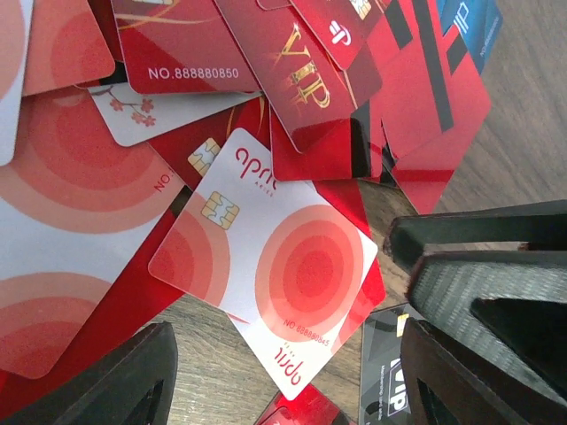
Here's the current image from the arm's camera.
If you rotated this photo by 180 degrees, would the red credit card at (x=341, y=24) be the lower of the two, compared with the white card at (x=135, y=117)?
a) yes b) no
a

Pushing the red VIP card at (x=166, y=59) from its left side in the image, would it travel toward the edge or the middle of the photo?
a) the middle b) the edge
a

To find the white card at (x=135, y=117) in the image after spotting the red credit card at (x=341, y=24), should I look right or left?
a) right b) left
b

